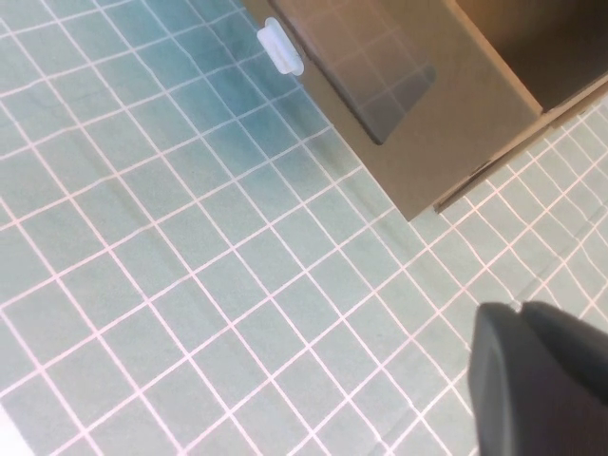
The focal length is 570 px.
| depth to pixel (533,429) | 0.070 meters. |
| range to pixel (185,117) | 0.482 meters. |
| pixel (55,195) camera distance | 0.413 meters. |
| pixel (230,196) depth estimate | 0.466 meters. |
